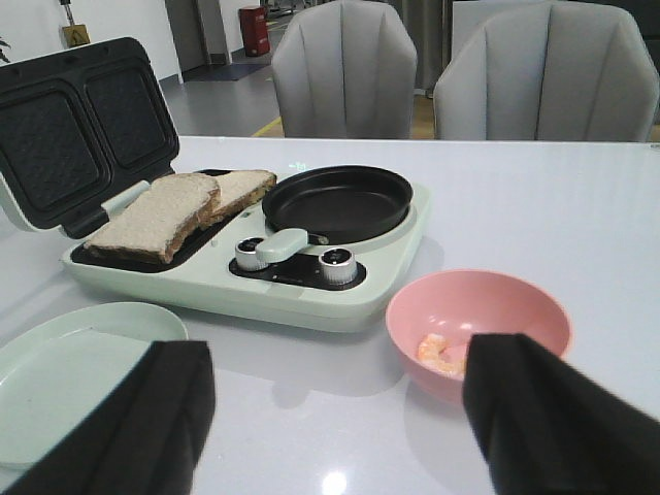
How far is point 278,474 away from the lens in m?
0.352

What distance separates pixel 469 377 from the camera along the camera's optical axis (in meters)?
0.102

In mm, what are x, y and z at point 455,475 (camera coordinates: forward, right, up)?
(338, 85, -159)

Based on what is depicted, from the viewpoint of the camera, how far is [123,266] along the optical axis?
1.643 feet

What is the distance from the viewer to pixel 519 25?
1.227 metres

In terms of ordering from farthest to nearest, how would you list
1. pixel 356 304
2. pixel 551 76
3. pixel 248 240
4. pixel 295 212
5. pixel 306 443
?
pixel 551 76 → pixel 295 212 → pixel 248 240 → pixel 356 304 → pixel 306 443

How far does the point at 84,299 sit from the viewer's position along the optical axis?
566 millimetres

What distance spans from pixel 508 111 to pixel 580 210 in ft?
2.318

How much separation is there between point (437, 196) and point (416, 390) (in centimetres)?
36.1

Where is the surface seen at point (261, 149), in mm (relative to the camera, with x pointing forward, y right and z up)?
(956, -124, 163)

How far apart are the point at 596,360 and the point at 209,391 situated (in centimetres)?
39.5

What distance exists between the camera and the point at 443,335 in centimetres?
42.9

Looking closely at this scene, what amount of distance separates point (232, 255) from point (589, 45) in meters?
1.051

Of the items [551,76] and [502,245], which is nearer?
[502,245]

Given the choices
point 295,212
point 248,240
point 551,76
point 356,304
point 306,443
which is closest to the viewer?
point 306,443

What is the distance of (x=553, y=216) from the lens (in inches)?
24.75

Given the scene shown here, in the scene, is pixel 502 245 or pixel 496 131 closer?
pixel 502 245

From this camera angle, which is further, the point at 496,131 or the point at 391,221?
the point at 496,131

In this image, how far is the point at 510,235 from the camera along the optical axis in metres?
0.595

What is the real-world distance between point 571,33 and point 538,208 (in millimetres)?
747

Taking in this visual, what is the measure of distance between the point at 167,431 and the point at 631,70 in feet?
4.125

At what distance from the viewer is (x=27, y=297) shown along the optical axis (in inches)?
22.79

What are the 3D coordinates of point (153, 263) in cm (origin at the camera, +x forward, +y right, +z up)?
(49.8, -17.0, -2.7)
